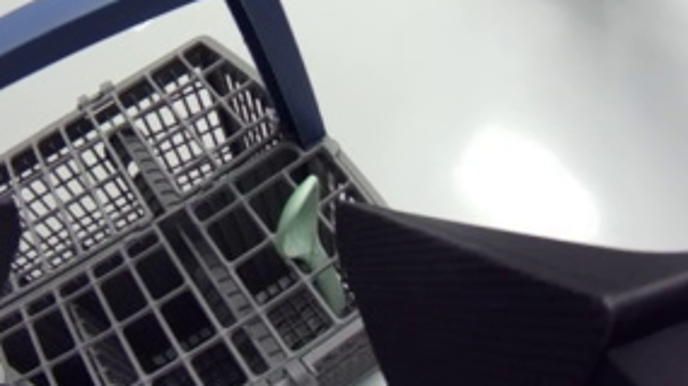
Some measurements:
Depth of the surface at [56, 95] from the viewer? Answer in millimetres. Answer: 383 millimetres
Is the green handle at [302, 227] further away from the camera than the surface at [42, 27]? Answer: yes
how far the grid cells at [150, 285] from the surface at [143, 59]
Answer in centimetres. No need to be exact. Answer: 27 centimetres
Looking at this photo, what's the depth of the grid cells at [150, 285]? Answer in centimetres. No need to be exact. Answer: 18 centimetres
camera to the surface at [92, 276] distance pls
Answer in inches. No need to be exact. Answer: 7 inches
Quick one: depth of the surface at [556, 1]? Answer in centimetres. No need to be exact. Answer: 40 centimetres
